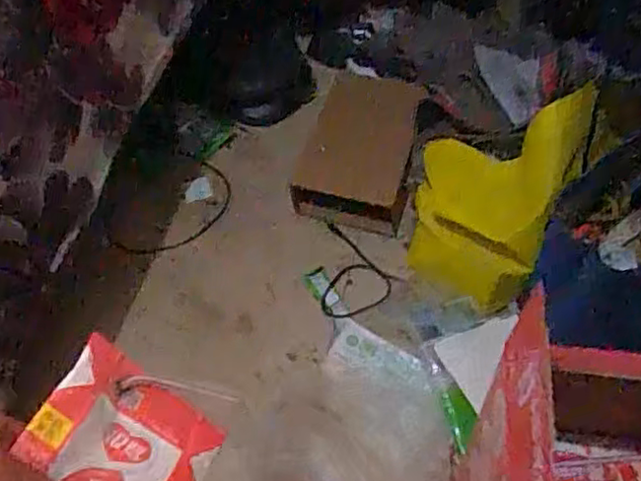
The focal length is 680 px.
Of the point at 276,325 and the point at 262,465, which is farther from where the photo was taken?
the point at 276,325

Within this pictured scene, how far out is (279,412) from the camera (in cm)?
68.1

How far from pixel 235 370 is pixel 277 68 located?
430mm

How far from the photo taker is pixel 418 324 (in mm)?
723

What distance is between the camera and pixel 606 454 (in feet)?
1.503

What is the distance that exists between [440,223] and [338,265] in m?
0.131

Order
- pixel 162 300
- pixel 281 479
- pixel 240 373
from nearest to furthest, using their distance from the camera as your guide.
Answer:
1. pixel 281 479
2. pixel 240 373
3. pixel 162 300

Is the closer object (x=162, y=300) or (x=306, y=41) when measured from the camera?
(x=162, y=300)

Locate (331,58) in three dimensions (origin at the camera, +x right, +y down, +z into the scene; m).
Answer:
(0.016, -0.251, 0.936)

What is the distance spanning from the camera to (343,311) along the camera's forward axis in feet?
2.530

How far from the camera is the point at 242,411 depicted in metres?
0.686

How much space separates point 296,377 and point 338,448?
9.5 cm

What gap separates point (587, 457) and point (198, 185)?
0.581m

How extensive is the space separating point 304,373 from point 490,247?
23.9 cm

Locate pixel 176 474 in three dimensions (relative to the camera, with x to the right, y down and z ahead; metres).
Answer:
(-0.070, 0.114, 0.330)

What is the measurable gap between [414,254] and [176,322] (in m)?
0.288

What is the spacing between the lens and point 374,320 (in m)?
0.757

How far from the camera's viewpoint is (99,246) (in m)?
0.805

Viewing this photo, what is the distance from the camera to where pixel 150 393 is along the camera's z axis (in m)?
0.341

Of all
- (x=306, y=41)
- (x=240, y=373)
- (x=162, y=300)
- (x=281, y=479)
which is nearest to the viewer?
(x=281, y=479)

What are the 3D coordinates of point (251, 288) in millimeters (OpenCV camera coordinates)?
(-82, 58, 815)

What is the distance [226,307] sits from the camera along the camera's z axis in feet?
2.627
